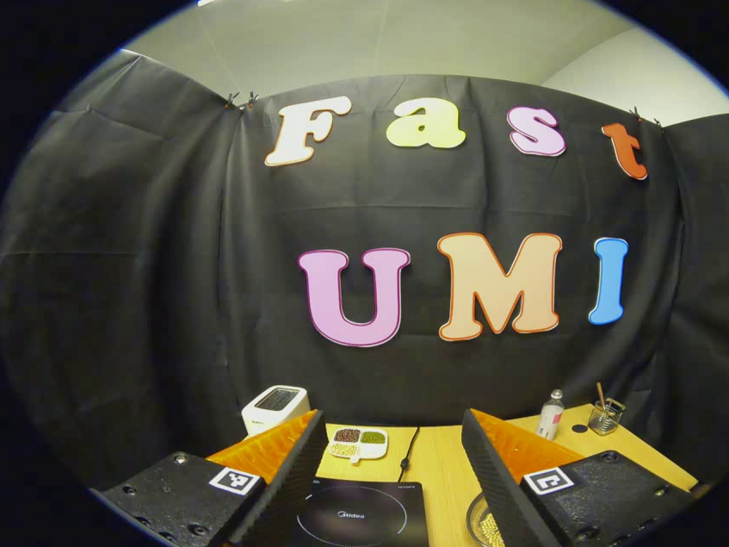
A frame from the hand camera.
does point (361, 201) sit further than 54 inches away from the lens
No.

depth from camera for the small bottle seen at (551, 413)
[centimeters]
45.4 centimeters.

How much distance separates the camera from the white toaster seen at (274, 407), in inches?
22.8 inches.

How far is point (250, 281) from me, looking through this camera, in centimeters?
77.0 centimeters.

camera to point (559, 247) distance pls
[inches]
24.0 inches.

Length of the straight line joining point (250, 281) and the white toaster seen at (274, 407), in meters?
0.407 meters.

